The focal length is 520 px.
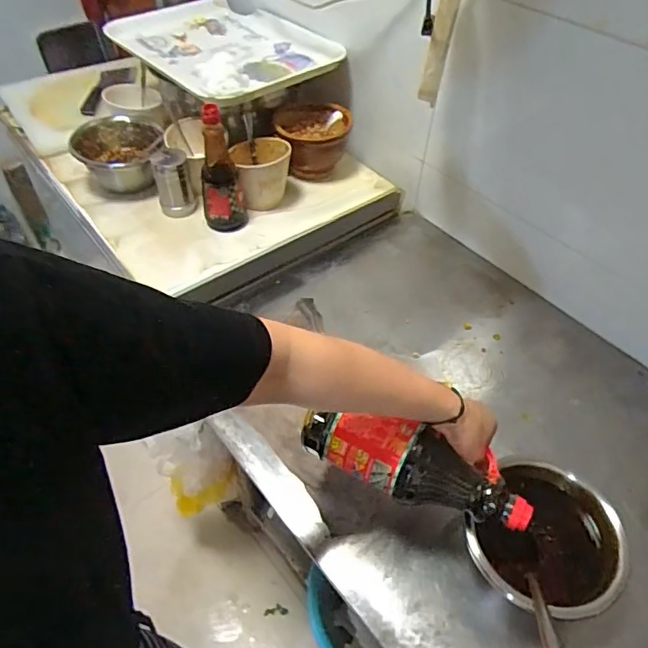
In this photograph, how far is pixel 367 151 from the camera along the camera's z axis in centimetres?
106.3

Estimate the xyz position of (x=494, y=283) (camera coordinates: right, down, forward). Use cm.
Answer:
(30.7, -7.3, 93.6)

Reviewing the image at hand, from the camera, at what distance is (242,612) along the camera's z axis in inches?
50.13

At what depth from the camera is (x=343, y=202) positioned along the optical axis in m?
0.978

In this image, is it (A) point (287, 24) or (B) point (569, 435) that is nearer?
(B) point (569, 435)

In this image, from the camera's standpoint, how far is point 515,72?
30.90 inches

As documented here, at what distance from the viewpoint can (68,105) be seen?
1099mm

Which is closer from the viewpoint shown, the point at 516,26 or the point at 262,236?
the point at 516,26

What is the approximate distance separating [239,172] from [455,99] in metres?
0.392

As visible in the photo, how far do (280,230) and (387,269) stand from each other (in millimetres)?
212

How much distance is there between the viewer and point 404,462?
1.814 feet

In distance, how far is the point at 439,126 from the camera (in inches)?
36.98

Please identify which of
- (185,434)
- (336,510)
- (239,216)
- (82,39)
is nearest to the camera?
(336,510)

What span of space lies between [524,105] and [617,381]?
17.84 inches

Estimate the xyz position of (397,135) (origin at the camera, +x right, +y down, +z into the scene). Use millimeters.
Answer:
(141, -364, 1001)

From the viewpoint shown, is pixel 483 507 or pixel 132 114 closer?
pixel 483 507

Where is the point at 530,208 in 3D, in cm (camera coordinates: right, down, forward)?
(35.4, -19.7, 88.9)

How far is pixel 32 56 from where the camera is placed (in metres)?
1.546

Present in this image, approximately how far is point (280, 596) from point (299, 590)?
4.8cm

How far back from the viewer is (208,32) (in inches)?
41.90

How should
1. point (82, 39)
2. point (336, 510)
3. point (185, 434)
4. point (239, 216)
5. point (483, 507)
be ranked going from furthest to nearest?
point (82, 39) → point (185, 434) → point (239, 216) → point (336, 510) → point (483, 507)

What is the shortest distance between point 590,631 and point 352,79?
3.118ft

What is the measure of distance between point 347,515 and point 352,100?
770mm
